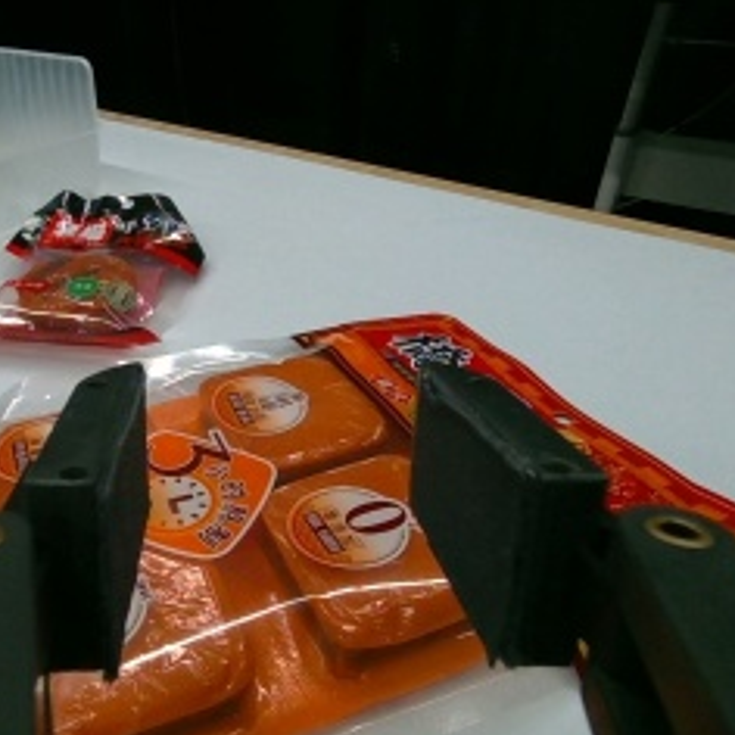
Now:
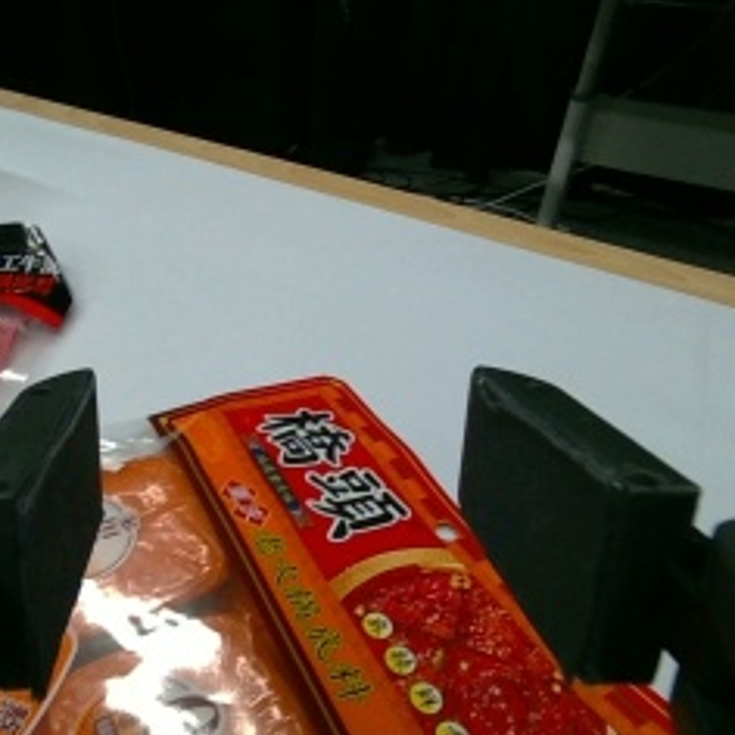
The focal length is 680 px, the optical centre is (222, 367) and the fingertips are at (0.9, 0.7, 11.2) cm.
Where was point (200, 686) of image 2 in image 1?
[386, 496]
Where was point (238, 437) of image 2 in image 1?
[374, 349]
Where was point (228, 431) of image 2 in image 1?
[365, 345]
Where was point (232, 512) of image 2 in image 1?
[383, 393]
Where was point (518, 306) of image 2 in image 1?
[603, 266]
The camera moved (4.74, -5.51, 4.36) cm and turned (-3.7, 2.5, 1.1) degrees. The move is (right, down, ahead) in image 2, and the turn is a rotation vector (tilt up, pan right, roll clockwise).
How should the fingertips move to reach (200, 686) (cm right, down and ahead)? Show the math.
Same point in image 1: (386, 496)
Lens distortion: small
With the camera's turn undone = (386, 496) rotated by (3.7, -2.5, -1.1) degrees = (355, 447)
Disparity in y = 447 - 686 = -239 px
Pixels from centre = 447 - 367 = 80 px
Depth = (focal length * move down - pixels from centre * move ahead) / disparity = (680 * (-5.51) - 80 * 4.36) / (-239) = (-3746.8 - 348.8) / (-239) = -4095.6 / (-239) = 17.1 cm
Right of the camera = (x - centre x) * depth / focal length = (200 - 222) * 17.1 / 680 = -0.6 cm
Down from the camera = (y - centre y) * depth / focal length = (686 - 367) * 17.1 / 680 = 8.0 cm
From the fingertips = (right, down, depth) - fingertips = (-0.6, 8.0, 17.1) - (0.9, 0.7, 11.2) = (-1.5, 7.3, 5.9) cm
Between the fingers? no
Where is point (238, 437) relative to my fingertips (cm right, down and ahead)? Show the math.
Same point in image 1: (374, 349)
Lens distortion: small
With the camera's turn undone = (374, 349) rotated by (3.7, -2.5, -1.1) degrees = (343, 303)
Disparity in y = 303 - 437 = -134 px
Pixels from centre = 303 - 367 = -64 px
Depth = (focal length * move down - pixels from centre * move ahead) / disparity = (680 * (-5.51) - (-64) * 4.36) / (-134) = (-3746.8 - (-279.04)) / (-134) = -3467.76 / (-134) = 25.9 cm
Right of the camera = (x - centre x) * depth / focal length = (238 - 222) * 25.9 / 680 = 0.6 cm
Down from the camera = (y - centre y) * depth / focal length = (437 - 367) * 25.9 / 680 = 2.7 cm
From the fingertips = (right, down, depth) - fingertips = (0.6, 2.7, 25.9) - (0.9, 0.7, 11.2) = (-0.3, 2.0, 14.7) cm
Between the fingers? no
